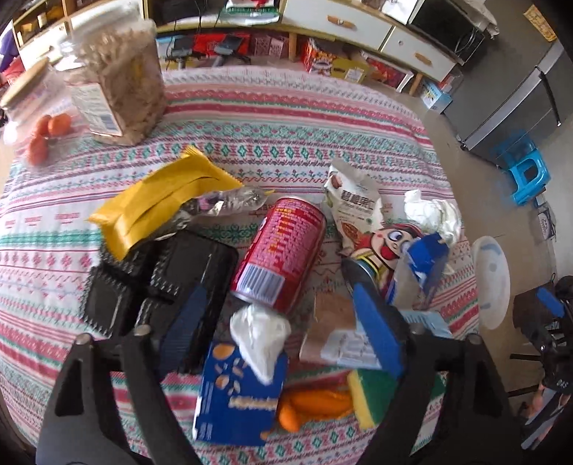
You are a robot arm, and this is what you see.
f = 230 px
how far pixel [166, 214] from pixel [222, 289]
Answer in centimeters. No need to be exact.
6 cm.
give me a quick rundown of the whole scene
A cluttered table seen from above holds a red can, a yellow wrapper, black items, a dark blue packet and several crumpled wrappers. Dark gripper fingers come in from the bottom edge. Clear containers stand at the upper left, and a small blue plastic stool is on the floor at the right.
How long would a straight line from pixel [188, 207] to pixel [209, 330] be, in centimeters? No need to be exact.
9 cm.
Estimate how far the red can at [281, 251] lies from pixel [143, 216] in the physical scene. Answer in centimeters. No need to be exact.
9 cm.
If you stretched a string from pixel [248, 182] straight to pixel [215, 169], how long would it be, in centimeters? No need to be exact.
4 cm.
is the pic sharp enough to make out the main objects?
Yes, the main objects are clear enough to make out, though fine print is hard to read.
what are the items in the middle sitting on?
They're on a table covered with a striped, patterned cloth.
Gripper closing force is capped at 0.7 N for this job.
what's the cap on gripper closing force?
It's capped at 0.7 N.
